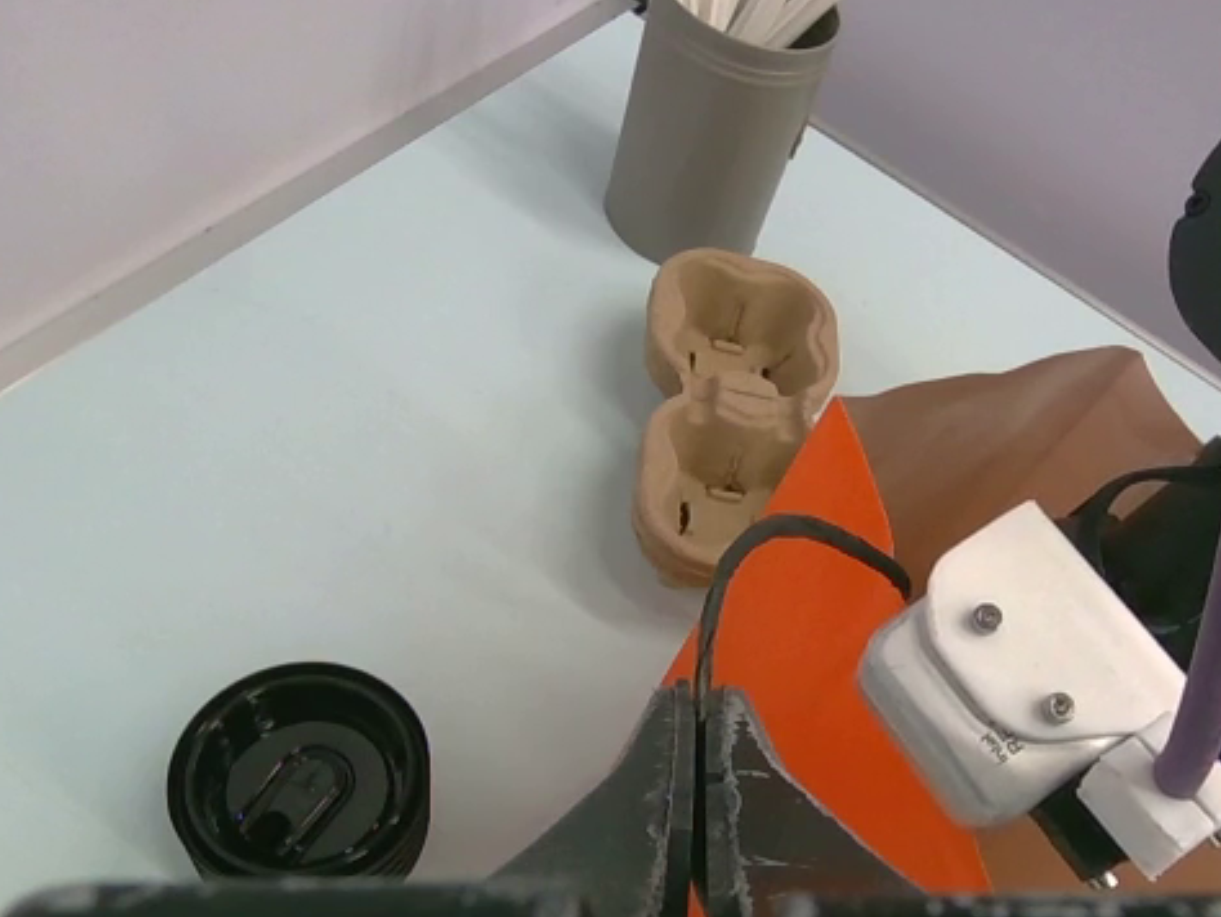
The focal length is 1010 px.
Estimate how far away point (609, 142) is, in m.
0.700
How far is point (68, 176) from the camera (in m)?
0.476
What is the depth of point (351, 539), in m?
0.489
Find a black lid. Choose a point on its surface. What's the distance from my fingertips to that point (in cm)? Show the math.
Where the fingertips would meet: at (699, 714), depth ≈ 14.9 cm
Black lid: at (300, 774), depth ≈ 38.1 cm
Forward = object depth − fingertip depth = 38.1 − 14.9 = 23.2 cm
Right of the fingertips ≈ -15.5 cm
Down from the fingertips ≈ 5.0 cm
Total distance = √(forward² + right² + down²) = √(23.2² + (-15.5)² + 5.0²) = 28.3 cm
